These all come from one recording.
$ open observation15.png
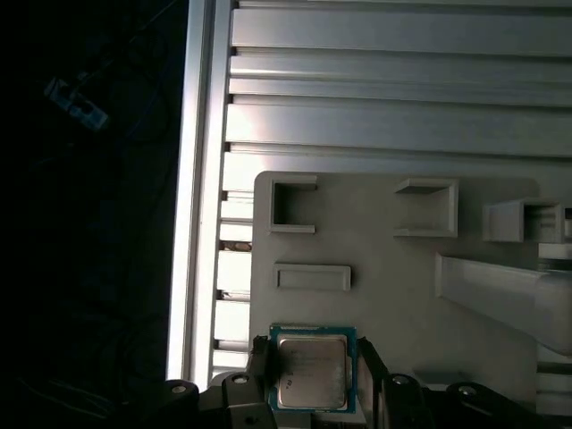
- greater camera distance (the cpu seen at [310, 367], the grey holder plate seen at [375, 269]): The grey holder plate
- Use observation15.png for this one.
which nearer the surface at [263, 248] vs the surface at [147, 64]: The surface at [263, 248]
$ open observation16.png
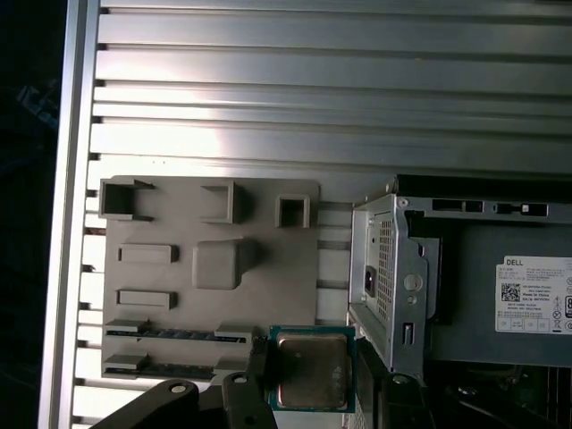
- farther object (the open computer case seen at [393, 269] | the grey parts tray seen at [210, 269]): The grey parts tray
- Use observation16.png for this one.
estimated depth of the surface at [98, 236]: 37.4 centimeters
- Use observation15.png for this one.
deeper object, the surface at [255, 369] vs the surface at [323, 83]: The surface at [323, 83]
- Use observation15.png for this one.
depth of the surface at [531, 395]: 26.3 centimeters
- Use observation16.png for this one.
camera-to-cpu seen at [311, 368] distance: 15.1 centimeters
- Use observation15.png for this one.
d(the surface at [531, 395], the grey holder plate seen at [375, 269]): 15.0 centimeters
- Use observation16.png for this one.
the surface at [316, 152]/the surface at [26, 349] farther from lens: The surface at [26, 349]
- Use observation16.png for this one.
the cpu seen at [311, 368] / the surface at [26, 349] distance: 148.7 centimeters
